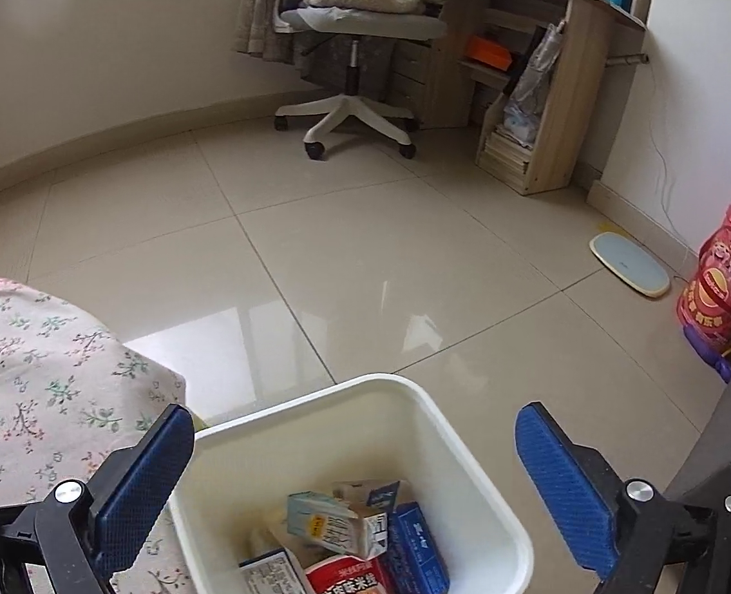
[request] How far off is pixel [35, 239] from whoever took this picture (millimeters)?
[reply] 850
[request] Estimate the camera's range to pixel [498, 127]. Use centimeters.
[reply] 123.6
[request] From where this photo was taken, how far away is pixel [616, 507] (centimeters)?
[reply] 6.1
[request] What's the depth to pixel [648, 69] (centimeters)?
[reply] 86.2
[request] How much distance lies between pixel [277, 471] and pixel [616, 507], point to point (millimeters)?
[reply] 334
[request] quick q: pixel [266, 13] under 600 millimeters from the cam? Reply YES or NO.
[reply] NO
